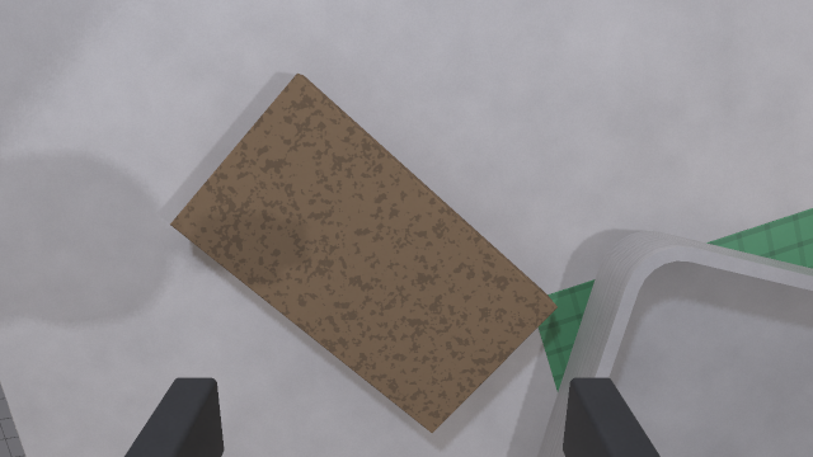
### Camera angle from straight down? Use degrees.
13

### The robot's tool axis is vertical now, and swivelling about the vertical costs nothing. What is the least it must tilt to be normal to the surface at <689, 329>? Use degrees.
0

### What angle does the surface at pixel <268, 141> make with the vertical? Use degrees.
90

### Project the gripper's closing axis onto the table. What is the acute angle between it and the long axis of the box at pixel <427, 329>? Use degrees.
42

